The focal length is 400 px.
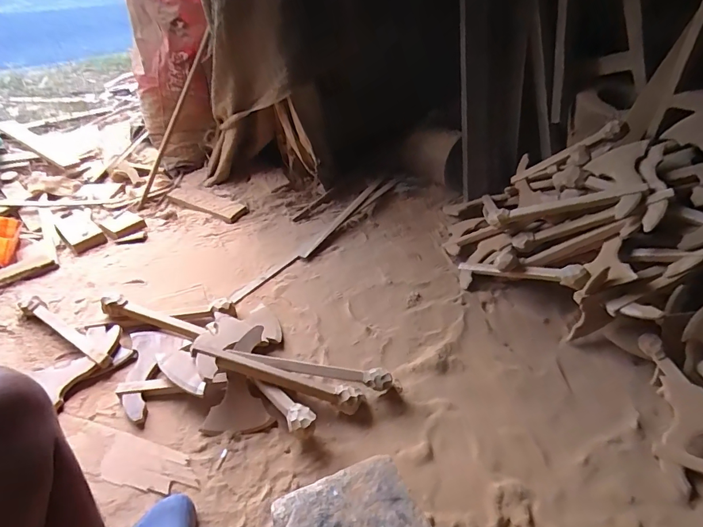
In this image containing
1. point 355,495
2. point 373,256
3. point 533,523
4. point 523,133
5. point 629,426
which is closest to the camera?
point 355,495

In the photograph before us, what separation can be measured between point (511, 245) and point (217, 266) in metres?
0.889

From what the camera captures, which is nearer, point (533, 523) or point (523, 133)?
point (533, 523)

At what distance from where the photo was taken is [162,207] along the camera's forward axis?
149.1 cm

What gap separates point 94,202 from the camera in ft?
4.919

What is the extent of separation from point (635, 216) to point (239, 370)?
0.975 metres

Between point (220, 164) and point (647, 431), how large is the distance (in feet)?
5.070

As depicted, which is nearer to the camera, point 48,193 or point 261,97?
point 261,97

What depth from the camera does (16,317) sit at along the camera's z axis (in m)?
1.075

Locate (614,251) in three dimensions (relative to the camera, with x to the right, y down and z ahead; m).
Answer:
(0.646, -0.030, 0.991)

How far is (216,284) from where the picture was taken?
1.211 metres

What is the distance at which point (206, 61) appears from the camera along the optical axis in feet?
4.876

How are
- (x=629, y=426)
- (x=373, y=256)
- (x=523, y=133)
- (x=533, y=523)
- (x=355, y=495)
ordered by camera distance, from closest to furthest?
(x=355, y=495) < (x=533, y=523) < (x=629, y=426) < (x=373, y=256) < (x=523, y=133)

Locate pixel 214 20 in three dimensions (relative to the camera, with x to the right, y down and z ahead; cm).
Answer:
(-38.9, -69.0, 114.7)

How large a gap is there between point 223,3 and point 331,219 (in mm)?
722

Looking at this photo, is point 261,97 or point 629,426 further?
point 261,97

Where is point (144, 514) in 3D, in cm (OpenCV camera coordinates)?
(-36.5, 44.2, 70.9)

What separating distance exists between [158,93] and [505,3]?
47.80 inches

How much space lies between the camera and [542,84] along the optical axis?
1370 mm

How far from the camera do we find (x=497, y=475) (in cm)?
81.0

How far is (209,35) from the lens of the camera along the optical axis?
1325mm

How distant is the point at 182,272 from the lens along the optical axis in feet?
4.074

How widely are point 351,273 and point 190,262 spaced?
51.4 centimetres
